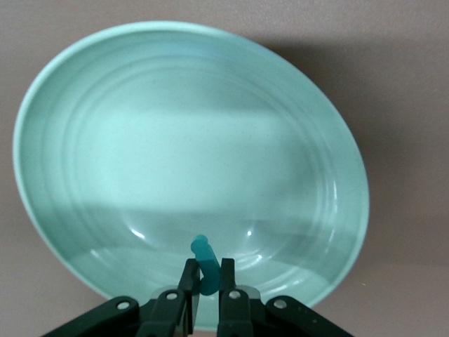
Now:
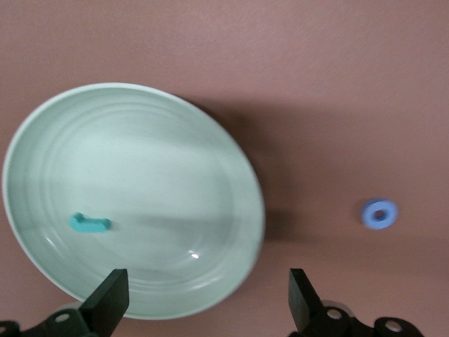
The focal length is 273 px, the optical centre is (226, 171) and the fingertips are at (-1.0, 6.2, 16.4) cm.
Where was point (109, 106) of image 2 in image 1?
[128, 67]
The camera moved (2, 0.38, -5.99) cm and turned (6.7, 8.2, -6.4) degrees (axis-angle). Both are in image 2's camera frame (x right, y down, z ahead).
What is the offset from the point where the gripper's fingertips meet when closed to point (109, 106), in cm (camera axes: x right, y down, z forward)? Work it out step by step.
Match in image 1: (128, 67)
Lens distortion: small
With the camera's turn undone = (128, 67) rotated by (-6.7, -8.2, 6.4) degrees = (97, 85)
Shift in y = 85 - 106 = -21 px
Pixels from centre = 85 - 171 = -86 px
Depth = (focal length * move down - pixels from centre * move ahead) / shift = (273 * 0.38 - (-86) * (-5.99)) / (-21) = (103.74 - 515.14) / (-21) = -411.4 / (-21) = 19.6 cm
Right of the camera = (x - centre x) * depth / focal length = (109 - 226) * 19.6 / 273 = -8.4 cm
Down from the camera = (y - centre y) * depth / focal length = (106 - 171) * 19.6 / 273 = -4.7 cm
From the fingertips = (right, down, depth) - fingertips = (-8.4, -4.7, 19.6) - (-1.0, 6.2, 16.4) = (-7.4, -10.9, 3.2) cm
Between the fingers? no
